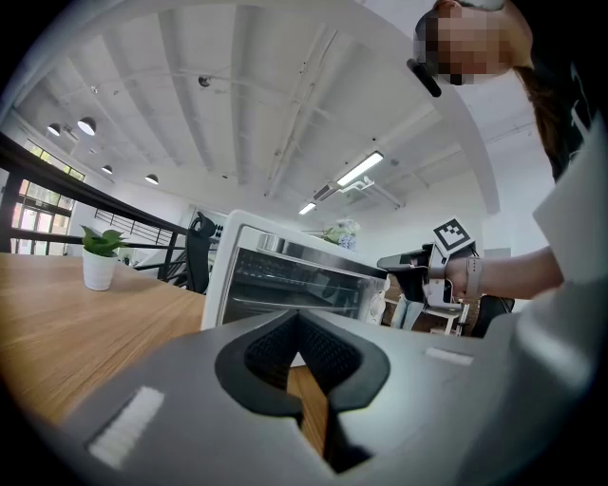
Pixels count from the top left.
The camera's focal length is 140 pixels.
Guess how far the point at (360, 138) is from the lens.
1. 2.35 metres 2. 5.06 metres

1. 2.35 metres

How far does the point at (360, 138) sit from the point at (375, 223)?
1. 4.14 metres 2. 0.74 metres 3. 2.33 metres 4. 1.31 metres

3. 2.33 metres

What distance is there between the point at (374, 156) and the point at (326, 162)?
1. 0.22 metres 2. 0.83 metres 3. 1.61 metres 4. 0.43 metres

3. 1.61 metres

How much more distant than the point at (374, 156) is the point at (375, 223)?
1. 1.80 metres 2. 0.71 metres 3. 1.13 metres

1. 1.80 metres

